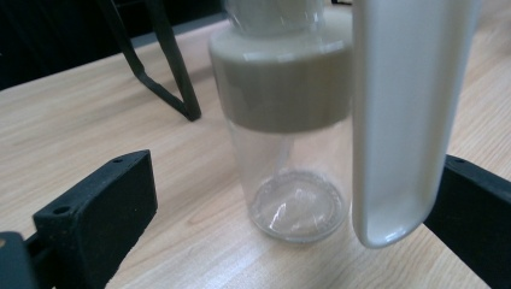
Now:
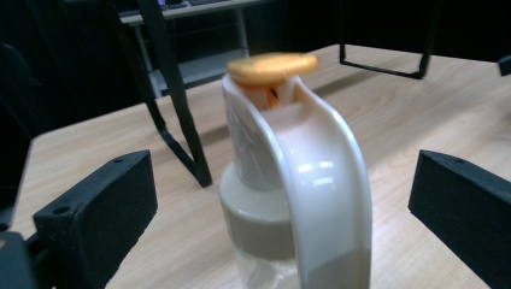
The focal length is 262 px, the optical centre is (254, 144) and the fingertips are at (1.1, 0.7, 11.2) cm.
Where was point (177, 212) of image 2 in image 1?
[163, 146]
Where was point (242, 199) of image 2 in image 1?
[245, 44]
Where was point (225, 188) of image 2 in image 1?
[218, 39]
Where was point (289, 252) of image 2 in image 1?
[315, 118]
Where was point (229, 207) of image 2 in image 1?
[227, 57]
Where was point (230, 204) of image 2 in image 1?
[229, 52]
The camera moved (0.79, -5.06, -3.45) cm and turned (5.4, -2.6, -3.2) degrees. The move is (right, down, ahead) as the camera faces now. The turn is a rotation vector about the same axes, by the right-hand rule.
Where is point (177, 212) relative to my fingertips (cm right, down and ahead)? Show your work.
In image 1: (163, 146)
Lens distortion: small
Without the rotation = (163, 146) rotated by (-5.4, 2.6, 3.2) degrees = (175, 166)
Disparity in y = 166 − 212 = -46 px
Pixels from centre = 166 − 144 = 22 px
Depth = (focal length × move down − pixels from centre × move ahead) ÷ disparity = (262 × (-5.06) − 22 × (-3.45)) ÷ (-46) = (-1325.72 − (-75.9)) ÷ (-46) = -1249.82 ÷ (-46) = 27.2 cm
Right of the camera = (x − centre x) × depth ÷ focal length = (177 − 254) × 27.2 ÷ 262 = -8.0 cm
Down from the camera = (y − centre y) × depth ÷ focal length = (212 − 144) × 27.2 ÷ 262 = 7.1 cm
Offset = (right, down, depth) − fingertips = (-8.0, 7.1, 27.2) − (1.1, 0.7, 11.2) = (-9.1, 6.4, 16.0) cm
Between the fingers? no
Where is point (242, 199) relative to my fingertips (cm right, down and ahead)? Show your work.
In image 1: (245, 44)
Lens distortion: small
Without the rotation = (245, 44) rotated by (-5.4, 2.6, 3.2) degrees = (262, 71)
Disparity in y = 71 − 199 = -128 px
Pixels from centre = 71 − 144 = -73 px
Depth = (focal length × move down − pixels from centre × move ahead) ÷ disparity = (262 × (-5.06) − (-73) × (-3.45)) ÷ (-128) = (-1325.72 − 251.85) ÷ (-128) = -1577.57 ÷ (-128) = 12.3 cm
Right of the camera = (x − centre x) × depth ÷ focal length = (242 − 254) × 12.3 ÷ 262 = -0.6 cm
Down from the camera = (y − centre y) × depth ÷ focal length = (199 − 144) × 12.3 ÷ 262 = 2.6 cm
Offset = (right, down, depth) − fingertips = (-0.6, 2.6, 12.3) − (1.1, 0.7, 11.2) = (-1.7, 1.9, 1.1) cm
Between the fingers? no
